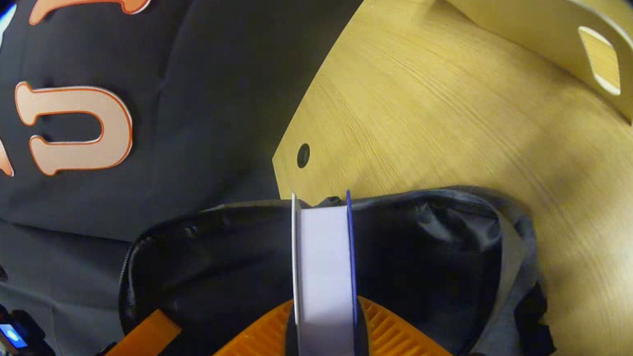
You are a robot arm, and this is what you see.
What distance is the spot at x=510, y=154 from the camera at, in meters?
Roughly 0.191 metres
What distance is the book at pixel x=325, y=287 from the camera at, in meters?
Roughly 0.138 metres
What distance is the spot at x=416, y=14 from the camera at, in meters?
Roughly 0.298 metres
